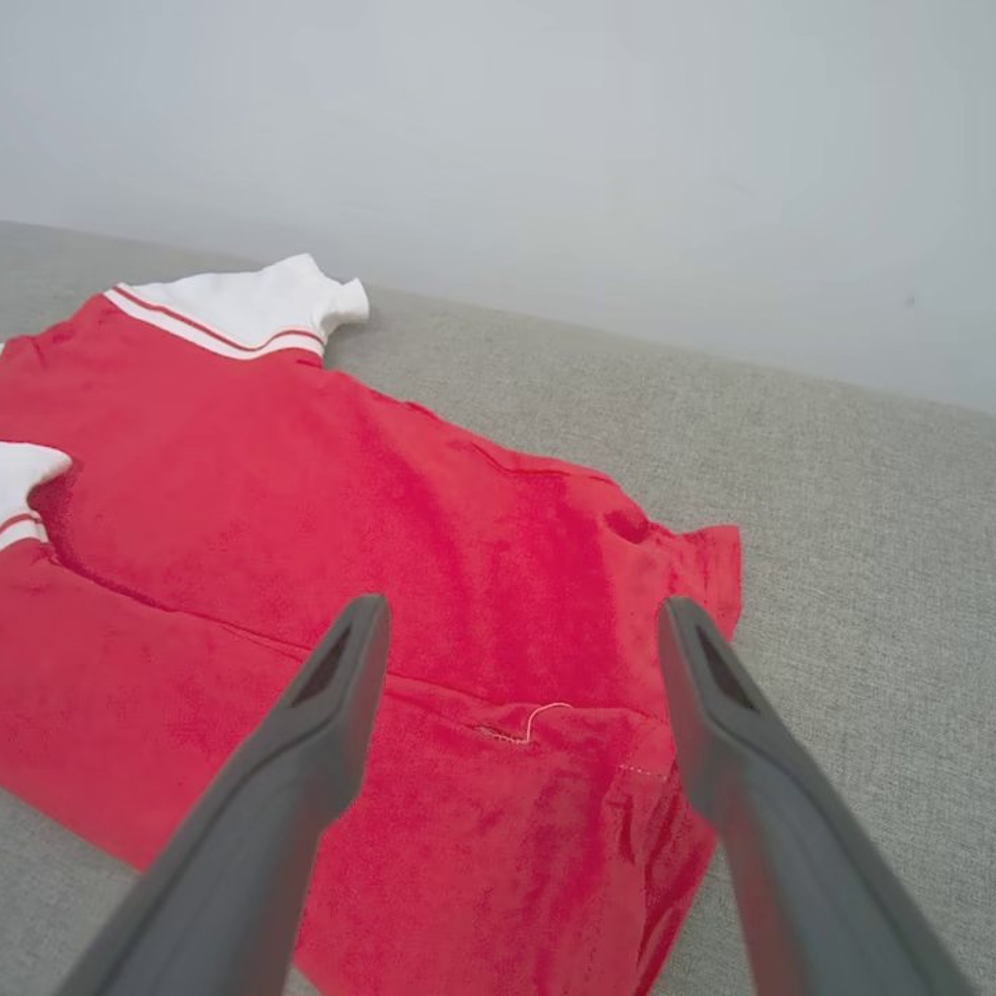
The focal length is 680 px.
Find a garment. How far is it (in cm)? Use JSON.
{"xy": [253, 511], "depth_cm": 30.5}
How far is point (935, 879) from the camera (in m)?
0.217
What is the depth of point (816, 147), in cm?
44.7
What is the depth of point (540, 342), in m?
0.404
